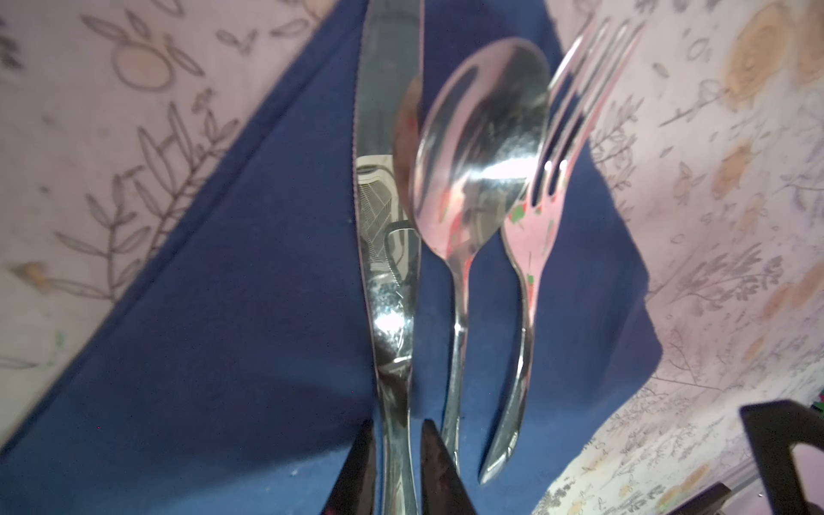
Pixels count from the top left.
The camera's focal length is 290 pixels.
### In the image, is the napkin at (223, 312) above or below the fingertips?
Above

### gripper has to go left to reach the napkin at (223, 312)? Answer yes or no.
Yes

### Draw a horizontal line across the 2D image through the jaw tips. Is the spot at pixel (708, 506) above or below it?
Below

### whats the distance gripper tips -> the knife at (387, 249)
Around 60 mm

